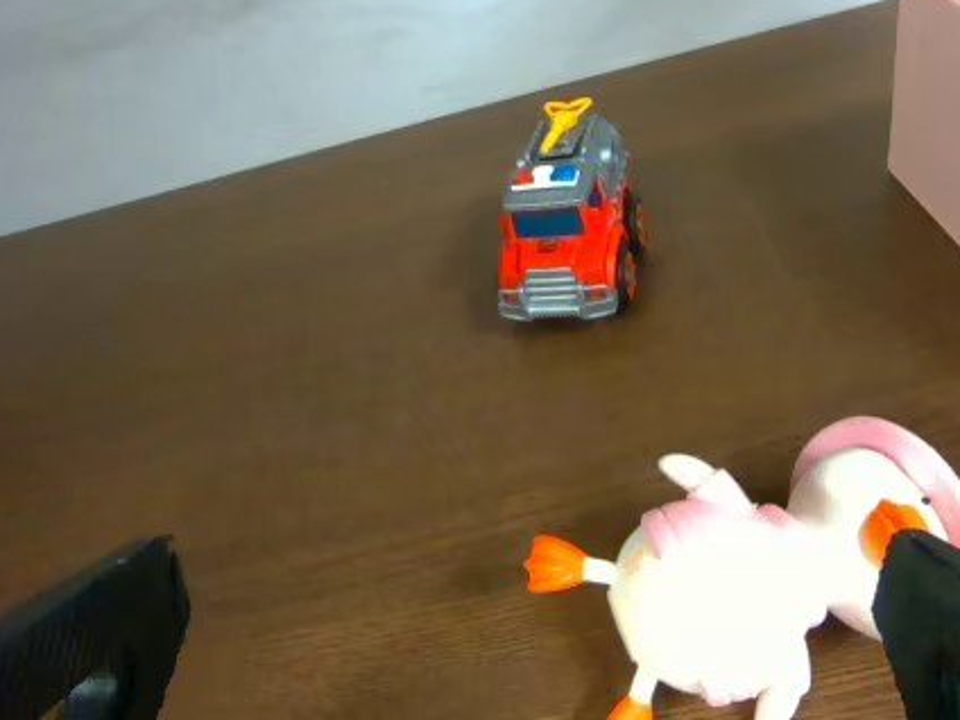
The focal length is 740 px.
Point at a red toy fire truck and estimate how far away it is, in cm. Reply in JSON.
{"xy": [571, 254], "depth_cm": 32.5}
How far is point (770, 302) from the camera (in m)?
0.334
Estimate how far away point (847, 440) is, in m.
0.216
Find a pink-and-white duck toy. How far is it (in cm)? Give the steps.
Position in the image: (732, 571)
Endpoints: (627, 650), (936, 453)
Apparent span = sqrt((936 - 627)^2 + (650 - 453)^2) = 366 px
Real span: about 10.2 cm
Depth = focal length * real span / apparent span = 740 * 10.2 / 366 = 20.6 cm
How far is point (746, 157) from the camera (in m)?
0.434
